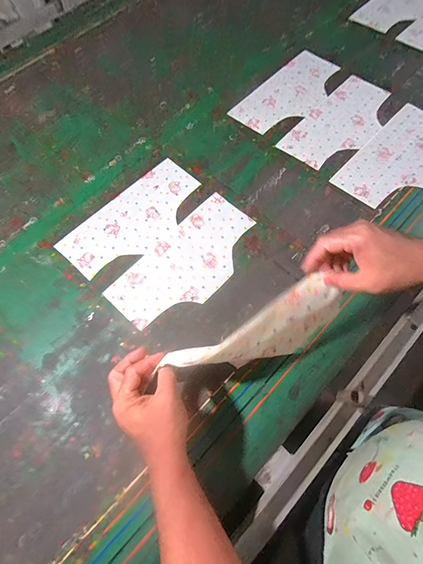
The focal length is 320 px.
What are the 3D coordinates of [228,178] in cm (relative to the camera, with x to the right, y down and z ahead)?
(3.7, -22.6, 70.6)

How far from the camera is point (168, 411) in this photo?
39.6 centimetres

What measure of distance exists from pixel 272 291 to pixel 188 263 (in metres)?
0.169

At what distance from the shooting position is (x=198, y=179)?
27.95 inches

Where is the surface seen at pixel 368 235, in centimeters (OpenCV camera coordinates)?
(18.3, -5.4, 37.7)

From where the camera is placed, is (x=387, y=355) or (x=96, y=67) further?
(x=96, y=67)

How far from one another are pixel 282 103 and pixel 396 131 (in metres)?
0.271

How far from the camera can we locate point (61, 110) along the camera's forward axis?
0.834 m

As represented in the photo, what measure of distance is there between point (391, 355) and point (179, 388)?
0.361 m

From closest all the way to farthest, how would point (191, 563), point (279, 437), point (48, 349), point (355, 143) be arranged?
point (191, 563) → point (279, 437) → point (48, 349) → point (355, 143)

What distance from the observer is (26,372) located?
55.8 cm

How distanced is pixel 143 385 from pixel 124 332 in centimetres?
13.8

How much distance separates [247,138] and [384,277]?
1.676ft

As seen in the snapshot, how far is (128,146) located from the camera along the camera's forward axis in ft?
2.486

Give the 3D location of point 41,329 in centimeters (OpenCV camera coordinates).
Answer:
(-31.0, 8.6, 58.8)

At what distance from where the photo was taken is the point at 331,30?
0.881 meters

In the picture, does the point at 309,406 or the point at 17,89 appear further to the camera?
the point at 17,89

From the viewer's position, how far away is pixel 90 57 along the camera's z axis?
910 millimetres

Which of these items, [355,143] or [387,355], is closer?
[387,355]

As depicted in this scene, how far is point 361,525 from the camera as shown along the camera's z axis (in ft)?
1.118

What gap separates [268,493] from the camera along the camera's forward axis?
0.476 metres

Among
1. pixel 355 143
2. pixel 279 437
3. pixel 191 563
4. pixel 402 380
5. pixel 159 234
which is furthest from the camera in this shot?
pixel 402 380

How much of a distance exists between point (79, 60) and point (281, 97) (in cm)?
58.3
